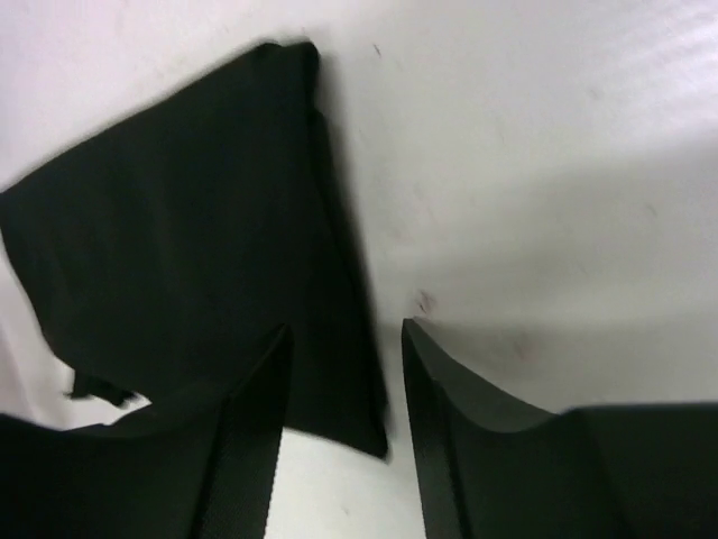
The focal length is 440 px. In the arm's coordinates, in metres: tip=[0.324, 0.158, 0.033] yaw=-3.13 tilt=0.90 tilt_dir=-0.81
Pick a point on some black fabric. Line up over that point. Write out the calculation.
Black fabric: at (185, 233)
Spot straight below the gripper: (366, 321)
Offset right in the picture ≈ -0.088 m
Offset up in the picture ≈ 0.025 m
Picture right, in the arm's axes = (cos(yaw), sin(yaw)) = (cos(-3.13), sin(-3.13)) = (-1.000, -0.012)
Picture up, in the arm's axes = (-sin(yaw), cos(yaw)) = (0.012, -1.000)
Move = offset right · picture right + offset up · picture up = -0.088 · (-1.000, -0.012) + 0.025 · (0.012, -1.000) = (0.088, -0.024) m
Target = tip + move = (0.324, 0.158) + (0.088, -0.024) = (0.412, 0.134) m
Distance to move = √(0.088² + (-0.024)²) = 0.091 m
Already lined up (within 0.02 m)? 0.091 ≥ 0.02, so no
